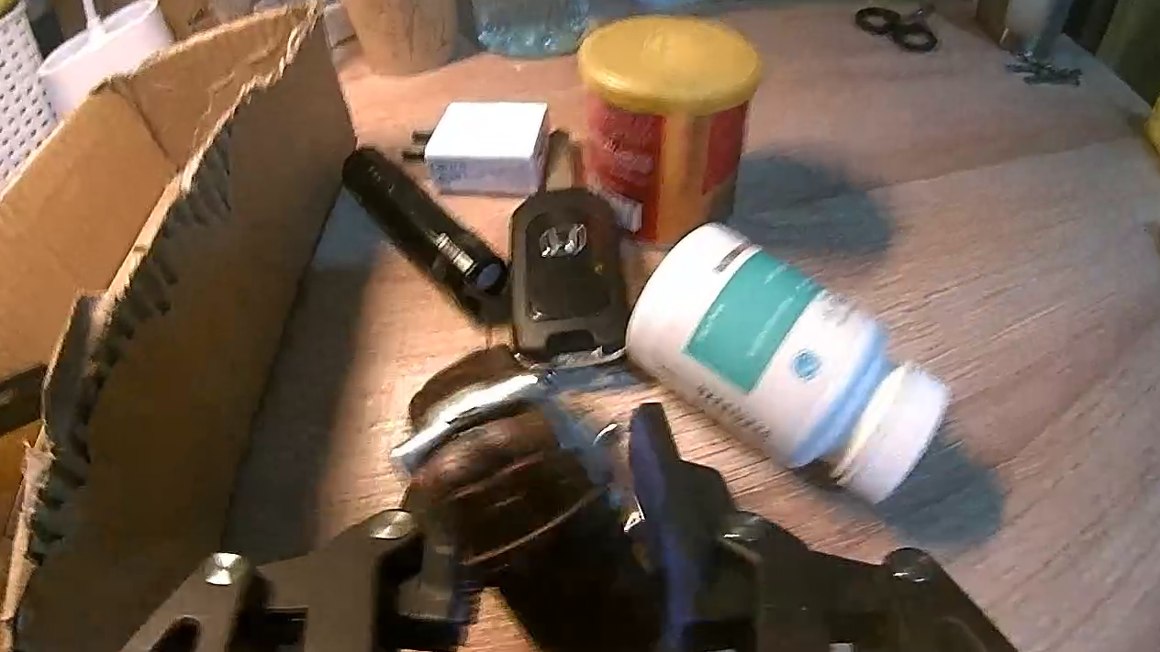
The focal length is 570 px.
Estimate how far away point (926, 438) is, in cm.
9.9
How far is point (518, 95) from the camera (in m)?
0.266
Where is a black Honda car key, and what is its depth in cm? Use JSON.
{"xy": [570, 297], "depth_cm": 15.9}
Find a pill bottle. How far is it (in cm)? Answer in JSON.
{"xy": [728, 322], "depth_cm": 12.0}
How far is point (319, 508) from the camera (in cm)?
13.3
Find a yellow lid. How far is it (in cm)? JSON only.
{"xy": [656, 61], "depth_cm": 15.9}
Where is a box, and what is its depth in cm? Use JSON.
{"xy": [147, 252], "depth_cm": 9.6}
